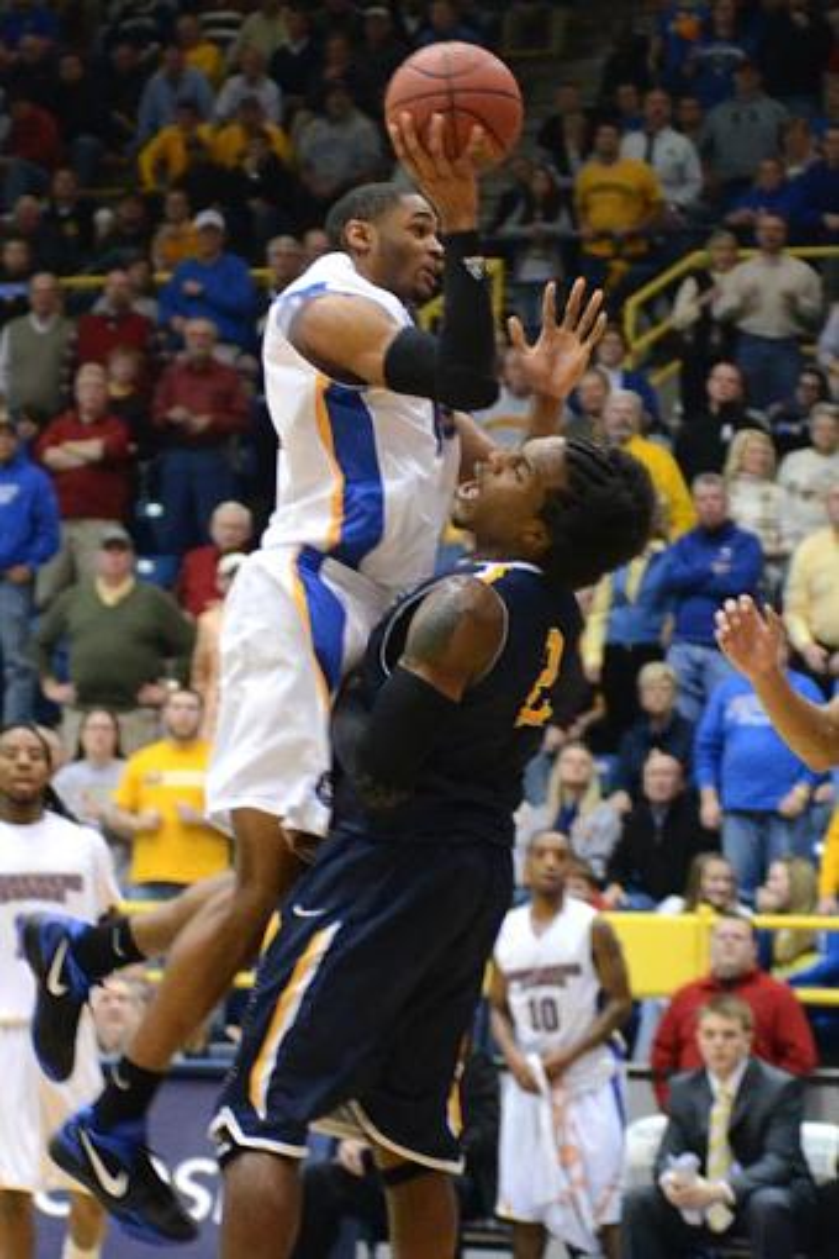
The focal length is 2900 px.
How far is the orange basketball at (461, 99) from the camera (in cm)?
644.1
